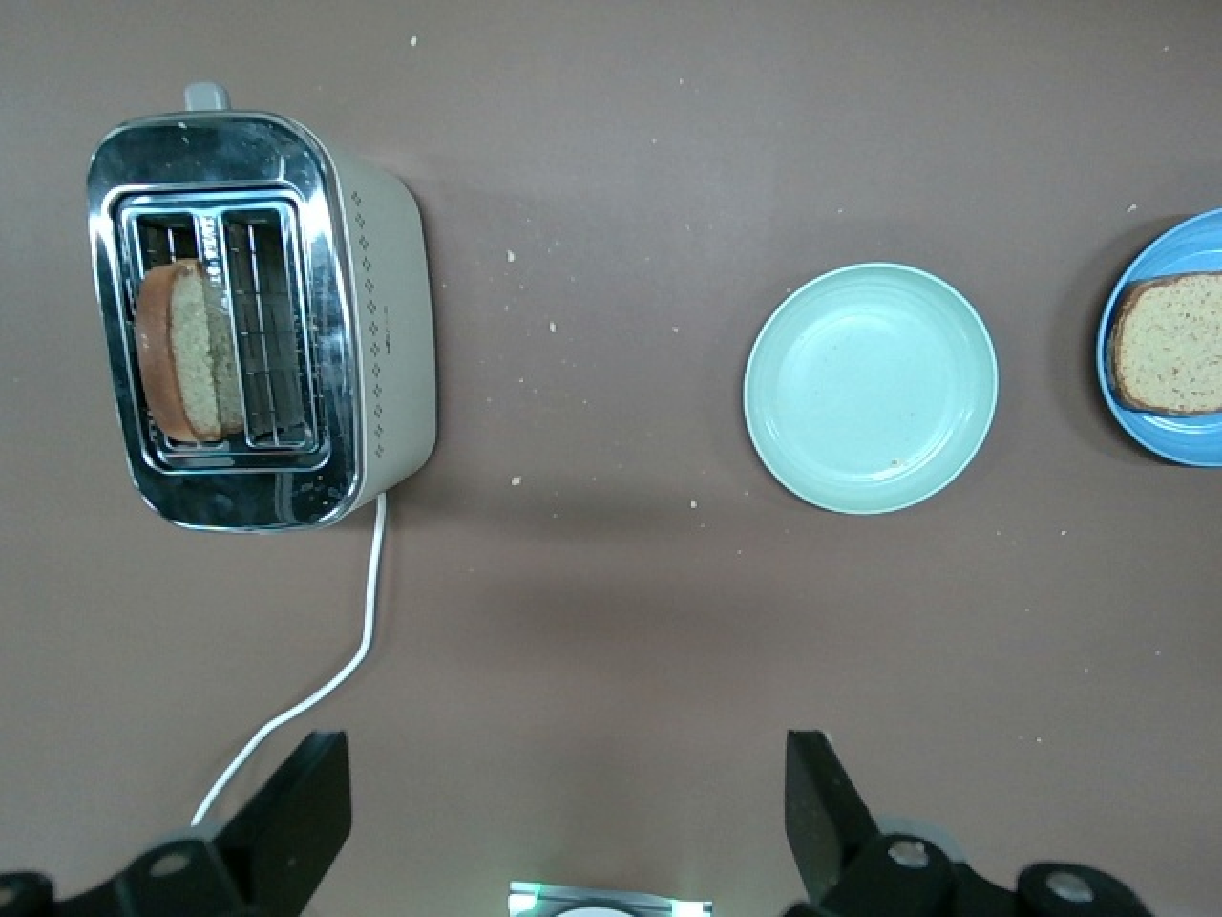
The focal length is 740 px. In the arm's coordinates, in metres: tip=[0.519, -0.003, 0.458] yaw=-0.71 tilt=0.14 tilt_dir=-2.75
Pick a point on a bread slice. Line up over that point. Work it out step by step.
Bread slice: at (184, 333)
Going straight down, the gripper lands at: (641, 420)
Gap right in the picture ≈ -0.246 m
Gap up in the picture ≈ 0.084 m
Picture right, in the arm's axes = (cos(yaw), sin(yaw)) = (cos(-0.71), sin(-0.71)) = (0.758, -0.652)
Picture up, in the arm's axes = (-sin(yaw), cos(yaw)) = (0.652, 0.758)
Move = gap right × picture right + gap up × picture up = -0.246 × (0.758, -0.652) + 0.084 × (0.652, 0.758) = (-0.132, 0.224) m
Goal = tip + move = (0.519, -0.003) + (-0.132, 0.224) = (0.387, 0.221) m
Distance to move = √((-0.132)² + 0.224²) = 0.260 m
Lined up before moving (within 0.02 m)? 0.260 ≥ 0.02, so no
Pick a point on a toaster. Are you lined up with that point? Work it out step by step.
Toaster: at (302, 234)
Going straight down, the gripper lands at: (641, 420)
Gap right in the picture ≈ -0.187 m
Gap up in the picture ≈ 0.138 m
Picture right, in the arm's axes = (cos(yaw), sin(yaw)) = (cos(-0.71), sin(-0.71)) = (0.758, -0.652)
Picture up, in the arm's axes = (-sin(yaw), cos(yaw)) = (0.652, 0.758)
Move = gap right × picture right + gap up × picture up = -0.187 × (0.758, -0.652) + 0.138 × (0.652, 0.758) = (-0.052, 0.227) m
Goal = tip + move = (0.519, -0.003) + (-0.052, 0.227) = (0.467, 0.224) m
Distance to move = √((-0.052)² + 0.227²) = 0.233 m
Lined up (within 0.02 m)? 0.233 ≥ 0.02, so no
